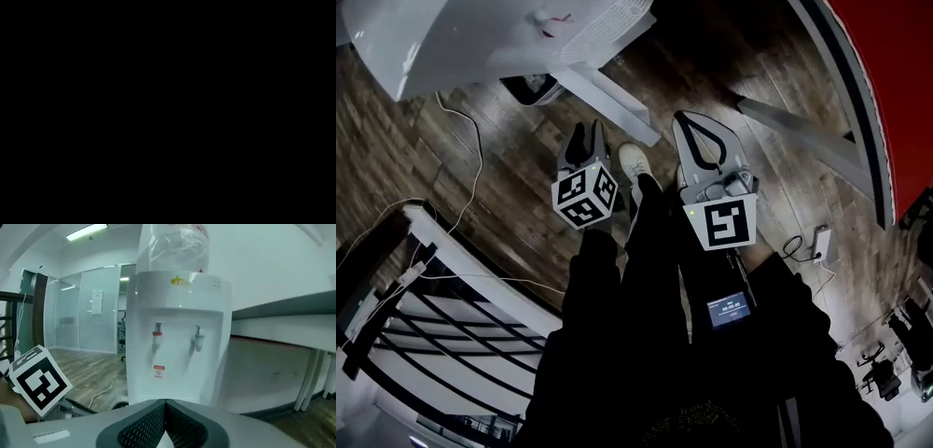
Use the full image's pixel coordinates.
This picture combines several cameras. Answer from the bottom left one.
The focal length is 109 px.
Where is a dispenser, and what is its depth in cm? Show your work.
Location: (177, 337)
Opposite edges: (125, 337), (228, 338)
Apparent span = √((228 − 125)² + (338 − 337)²) = 103 px
Real span ≈ 28.9 cm
Distance from the camera = focal length × real span ÷ apparent span = 109 × 28.9 ÷ 103 = 30.6 cm
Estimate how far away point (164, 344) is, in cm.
31.7
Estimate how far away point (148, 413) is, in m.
0.08
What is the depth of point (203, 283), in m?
0.26
